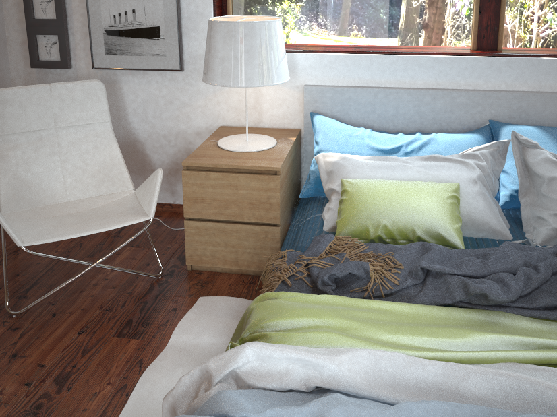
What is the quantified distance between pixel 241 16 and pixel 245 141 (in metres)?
0.60

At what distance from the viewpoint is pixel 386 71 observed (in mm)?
2827

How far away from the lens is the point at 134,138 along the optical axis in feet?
10.5

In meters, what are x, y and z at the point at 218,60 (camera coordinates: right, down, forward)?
(-0.26, -0.63, 2.47)

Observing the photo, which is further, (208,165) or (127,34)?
(127,34)

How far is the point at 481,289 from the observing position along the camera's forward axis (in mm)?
1724

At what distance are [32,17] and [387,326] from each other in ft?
8.11

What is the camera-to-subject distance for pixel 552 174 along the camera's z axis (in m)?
2.31

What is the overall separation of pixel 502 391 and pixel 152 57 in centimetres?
227

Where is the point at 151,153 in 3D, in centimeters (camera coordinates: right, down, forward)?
(-70, -30, 323)

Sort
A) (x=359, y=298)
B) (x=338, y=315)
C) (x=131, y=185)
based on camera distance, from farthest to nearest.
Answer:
(x=131, y=185) → (x=359, y=298) → (x=338, y=315)

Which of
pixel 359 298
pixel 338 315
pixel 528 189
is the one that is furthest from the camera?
pixel 528 189

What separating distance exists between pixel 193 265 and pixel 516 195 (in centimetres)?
144

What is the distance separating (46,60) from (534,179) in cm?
249

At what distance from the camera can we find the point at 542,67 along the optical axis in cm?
269

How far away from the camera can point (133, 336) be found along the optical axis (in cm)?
228

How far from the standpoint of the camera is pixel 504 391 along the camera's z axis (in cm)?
145

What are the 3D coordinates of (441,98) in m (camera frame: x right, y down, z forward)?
(0.79, -0.53, 2.79)

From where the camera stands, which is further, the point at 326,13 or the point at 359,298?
the point at 326,13

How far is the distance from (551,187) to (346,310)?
1120mm

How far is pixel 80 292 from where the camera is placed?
8.41ft

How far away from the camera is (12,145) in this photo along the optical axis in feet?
8.70
